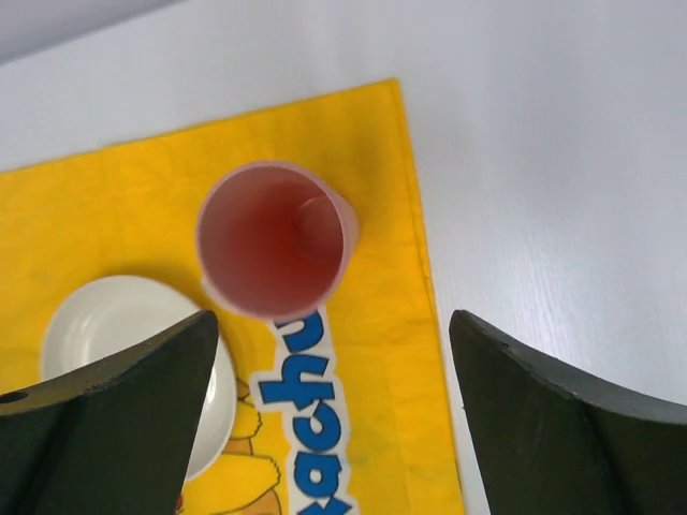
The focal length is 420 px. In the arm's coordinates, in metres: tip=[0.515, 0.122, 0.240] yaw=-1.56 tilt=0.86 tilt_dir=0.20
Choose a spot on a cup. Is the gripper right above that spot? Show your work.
Cup: pixel (275, 233)
Where the gripper would land: (388, 277)
Gap right in the image ≈ -0.081 m
Gap up in the image ≈ 0.034 m
Image right, in the arm's axes = (cos(yaw), sin(yaw)) = (cos(-1.56), sin(-1.56)) = (0.011, -1.000)
Image up, in the arm's axes = (-sin(yaw), cos(yaw)) = (1.000, 0.011)
Move = gap right * image right + gap up * image up = -0.081 * (0.011, -1.000) + 0.034 * (1.000, 0.011) = (0.033, 0.081) m
Goal = tip + move = (0.515, 0.122) + (0.033, 0.081) = (0.548, 0.203) m
Distance to move = sqrt(0.033^2 + 0.081^2) = 0.087 m
Lined up (within 0.02 m)? 0.087 >= 0.02, so no
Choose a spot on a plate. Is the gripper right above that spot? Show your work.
Plate: pixel (115, 311)
Where the gripper would land: (388, 277)
Gap right in the image ≈ -0.251 m
Gap up in the image ≈ -0.037 m
Image right, in the arm's axes = (cos(yaw), sin(yaw)) = (cos(-1.56), sin(-1.56)) = (0.011, -1.000)
Image up, in the arm's axes = (-sin(yaw), cos(yaw)) = (1.000, 0.011)
Move = gap right * image right + gap up * image up = -0.251 * (0.011, -1.000) + (-0.037) * (1.000, 0.011) = (-0.040, 0.251) m
Goal = tip + move = (0.515, 0.122) + (-0.040, 0.251) = (0.475, 0.373) m
Distance to move = sqrt((-0.040)^2 + 0.251^2) = 0.254 m
Lined up (within 0.02 m)? 0.254 >= 0.02, so no
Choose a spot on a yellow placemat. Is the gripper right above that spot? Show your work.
Yellow placemat: pixel (113, 209)
Where the gripper would land: (388, 277)
Gap right in the image ≈ -0.250 m
Gap up in the image ≈ 0.057 m
Image right, in the arm's axes = (cos(yaw), sin(yaw)) = (cos(-1.56), sin(-1.56)) = (0.011, -1.000)
Image up, in the arm's axes = (-sin(yaw), cos(yaw)) = (1.000, 0.011)
Move = gap right * image right + gap up * image up = -0.250 * (0.011, -1.000) + 0.057 * (1.000, 0.011) = (0.054, 0.251) m
Goal = tip + move = (0.515, 0.122) + (0.054, 0.251) = (0.569, 0.373) m
Distance to move = sqrt(0.054^2 + 0.251^2) = 0.257 m
Lined up (within 0.02 m)? 0.257 >= 0.02, so no
